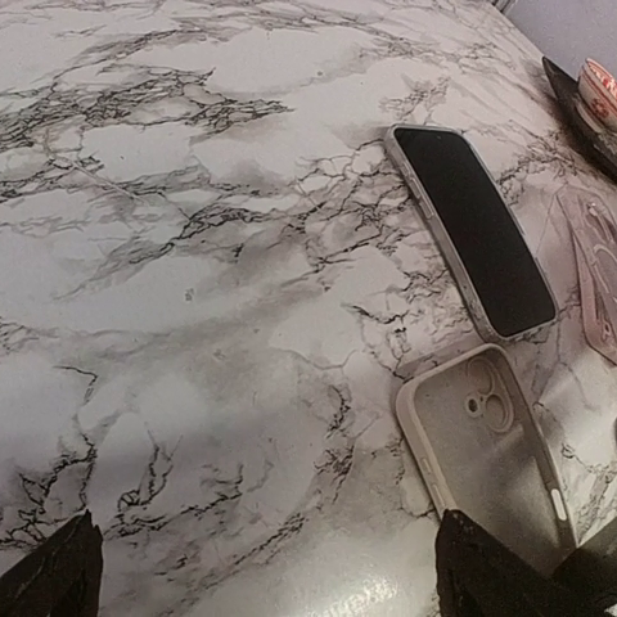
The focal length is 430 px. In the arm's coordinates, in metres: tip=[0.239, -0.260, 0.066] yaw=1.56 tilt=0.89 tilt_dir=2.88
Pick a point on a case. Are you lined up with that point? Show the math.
Case: at (468, 424)
Where the gripper would land if lowered straight down: (221, 528)
Offset right in the picture ≈ 0.118 m
Offset up in the picture ≈ 0.039 m
Picture right, in the arm's axes = (cos(yaw), sin(yaw)) = (cos(1.56), sin(1.56)) = (0.011, 1.000)
Picture up, in the arm's axes = (-sin(yaw), cos(yaw)) = (-1.000, 0.011)
Move = offset right × picture right + offset up × picture up = 0.118 × (0.011, 1.000) + 0.039 × (-1.000, 0.011) = (-0.038, 0.118) m
New position = tip + move = (0.239, -0.260) + (-0.038, 0.118) = (0.201, -0.142) m
Length of the move = √((-0.038)² + 0.118²) = 0.124 m
Lined up (within 0.02 m)? 0.124 ≥ 0.02, so no
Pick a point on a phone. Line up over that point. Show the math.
Phone: at (474, 228)
Where the gripper would land if lowered straight down: (221, 528)
Offset right in the picture ≈ 0.144 m
Offset up in the picture ≈ 0.152 m
Picture right, in the arm's axes = (cos(yaw), sin(yaw)) = (cos(1.56), sin(1.56)) = (0.011, 1.000)
Picture up, in the arm's axes = (-sin(yaw), cos(yaw)) = (-1.000, 0.011)
Move = offset right × picture right + offset up × picture up = 0.144 × (0.011, 1.000) + 0.152 × (-1.000, 0.011) = (-0.150, 0.146) m
New position = tip + move = (0.239, -0.260) + (-0.150, 0.146) = (0.089, -0.114) m
Length of the move = √((-0.150)² + 0.146²) = 0.209 m
Lined up before moving (within 0.02 m)? 0.209 ≥ 0.02, so no
